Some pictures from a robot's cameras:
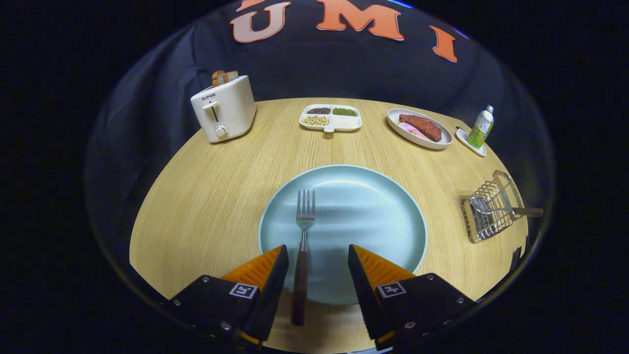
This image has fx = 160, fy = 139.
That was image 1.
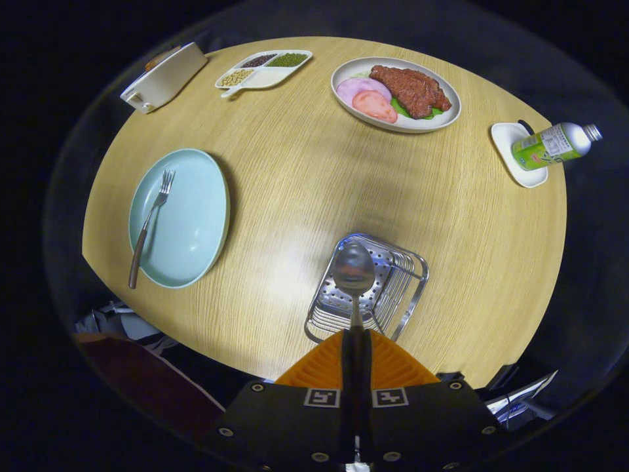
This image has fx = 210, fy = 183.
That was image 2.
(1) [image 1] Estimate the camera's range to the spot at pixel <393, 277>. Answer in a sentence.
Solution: The spot at pixel <393, 277> has a depth from the camera of 82 millimetres.
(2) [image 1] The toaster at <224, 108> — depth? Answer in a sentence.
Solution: The estimated depth of the toaster at <224, 108> from the camera is 283 millimetres.
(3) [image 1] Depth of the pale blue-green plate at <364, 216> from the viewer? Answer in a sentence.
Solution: The image puts the pale blue-green plate at <364, 216> at a depth of 208 millimetres.
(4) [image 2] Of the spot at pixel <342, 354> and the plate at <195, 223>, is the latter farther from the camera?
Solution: Yes
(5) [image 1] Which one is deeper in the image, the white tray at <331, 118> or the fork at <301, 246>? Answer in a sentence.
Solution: Measured from the camera, the farther of the fork at <301, 246> and the white tray at <331, 118> is the white tray.
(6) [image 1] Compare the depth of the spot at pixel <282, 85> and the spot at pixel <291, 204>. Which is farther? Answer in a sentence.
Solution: From the camera's viewpoint, the farther of the spot at pixel <282, 85> and the spot at pixel <291, 204> is the spot at pixel <282, 85>.
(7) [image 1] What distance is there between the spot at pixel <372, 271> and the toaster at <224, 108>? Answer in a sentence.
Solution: distance from the spot at pixel <372, 271> to the toaster at <224, 108> is roughly 414 millimetres
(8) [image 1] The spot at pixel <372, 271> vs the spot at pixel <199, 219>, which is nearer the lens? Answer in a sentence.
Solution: Weighing the spot at pixel <372, 271> against the spot at pixel <199, 219> for camera distance, the nearer is the spot at pixel <372, 271>.
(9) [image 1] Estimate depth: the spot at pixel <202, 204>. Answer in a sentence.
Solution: In camera coordinates, the spot at pixel <202, 204> has a depth of 223 millimetres.
